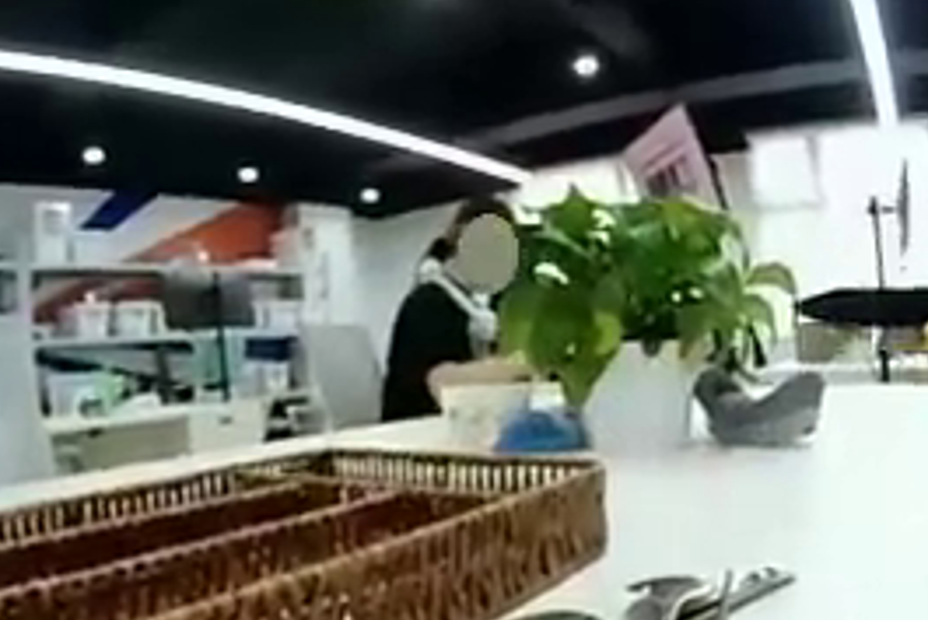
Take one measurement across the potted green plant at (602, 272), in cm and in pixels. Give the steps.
Real size ≈ 25.0 cm
Endpoints: (539, 212), (699, 364)
Size in pixels = √((699 − 539)² + (364 − 212)²) = 221 px
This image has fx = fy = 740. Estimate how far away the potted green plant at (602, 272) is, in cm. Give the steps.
Distance from the camera = focal length × real size ÷ size in pixels = 740 × 25.0 ÷ 221 = 83.7 cm
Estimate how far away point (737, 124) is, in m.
4.412
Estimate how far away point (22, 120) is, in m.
3.916
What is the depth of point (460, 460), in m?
0.502
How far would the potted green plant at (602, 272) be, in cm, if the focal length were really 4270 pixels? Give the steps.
Distance from the camera = focal length × real size ÷ size in pixels = 4270 × 25.0 ÷ 221 = 483.0 cm
